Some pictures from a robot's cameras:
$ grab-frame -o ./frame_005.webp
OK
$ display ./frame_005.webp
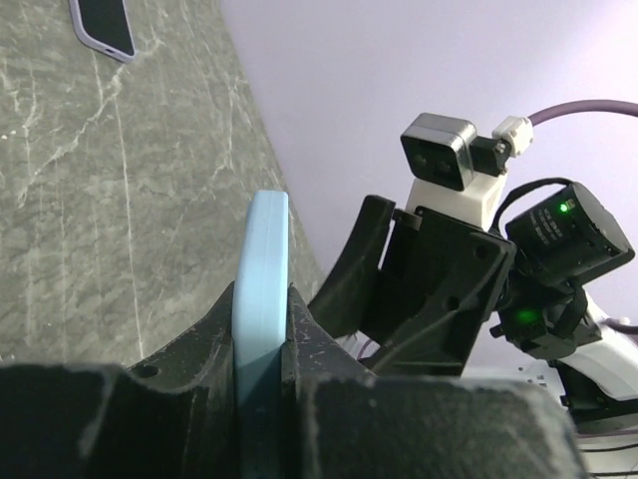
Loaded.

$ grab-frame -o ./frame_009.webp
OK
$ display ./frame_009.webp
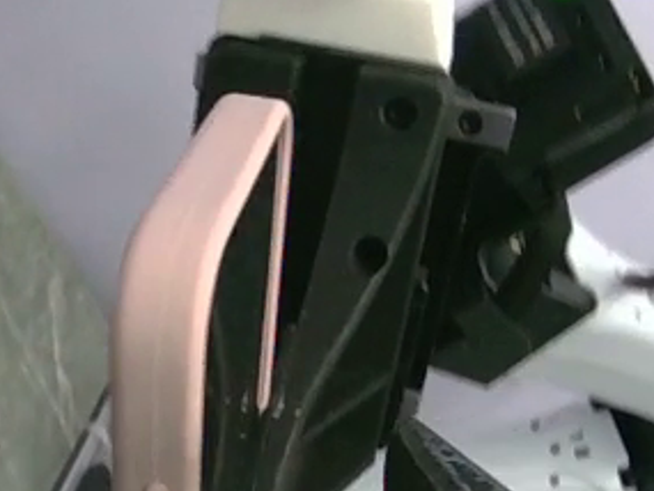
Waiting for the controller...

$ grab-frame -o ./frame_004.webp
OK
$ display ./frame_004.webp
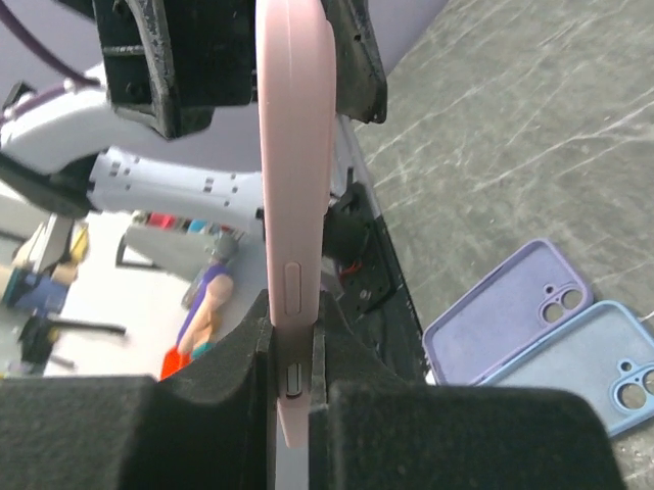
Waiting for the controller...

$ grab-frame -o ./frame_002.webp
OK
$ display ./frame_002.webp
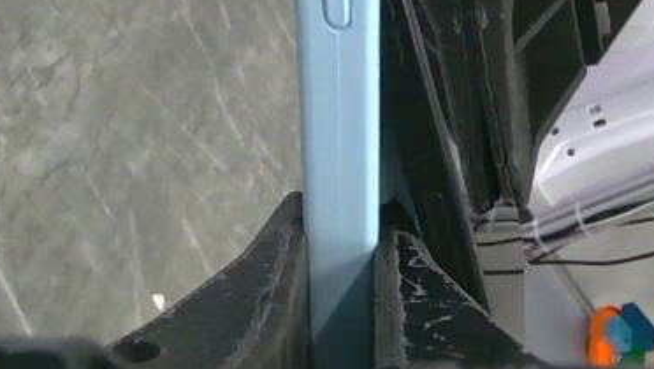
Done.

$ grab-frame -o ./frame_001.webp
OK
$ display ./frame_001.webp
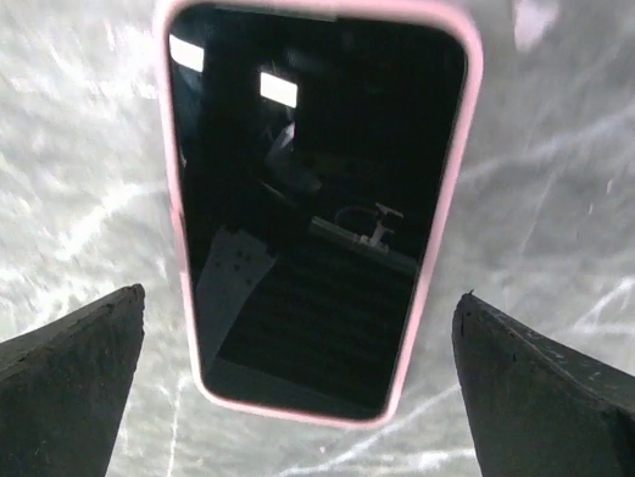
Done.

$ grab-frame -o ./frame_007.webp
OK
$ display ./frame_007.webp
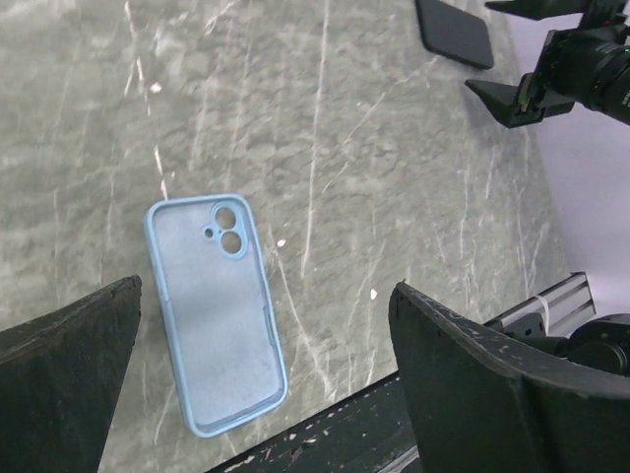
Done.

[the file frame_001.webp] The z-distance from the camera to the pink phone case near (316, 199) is 5.8 inches.
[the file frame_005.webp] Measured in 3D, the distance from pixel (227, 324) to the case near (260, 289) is 0.5 inches.
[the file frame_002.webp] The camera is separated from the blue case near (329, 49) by 4.1 inches.
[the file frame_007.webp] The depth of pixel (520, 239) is 22.9 inches.
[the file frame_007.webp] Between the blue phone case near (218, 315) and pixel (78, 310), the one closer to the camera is pixel (78, 310).
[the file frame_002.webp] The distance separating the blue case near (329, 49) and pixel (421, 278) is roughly 1.3 inches.
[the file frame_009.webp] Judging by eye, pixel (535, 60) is 11.9 inches from the camera.
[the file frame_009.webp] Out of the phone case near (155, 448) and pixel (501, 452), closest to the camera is the phone case near (155, 448).
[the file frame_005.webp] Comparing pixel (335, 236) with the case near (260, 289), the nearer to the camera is the case near (260, 289).
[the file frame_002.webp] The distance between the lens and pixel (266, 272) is 4.1 inches.
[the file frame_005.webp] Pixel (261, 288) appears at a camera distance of 4.0 inches.
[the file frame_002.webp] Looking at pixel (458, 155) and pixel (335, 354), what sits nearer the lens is pixel (335, 354).
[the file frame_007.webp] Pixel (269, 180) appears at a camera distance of 13.1 inches.
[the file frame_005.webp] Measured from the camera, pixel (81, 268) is 14.2 inches away.
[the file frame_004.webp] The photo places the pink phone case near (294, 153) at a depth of 3.2 inches.
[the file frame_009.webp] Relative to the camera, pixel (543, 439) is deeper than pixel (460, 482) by 17.4 inches.
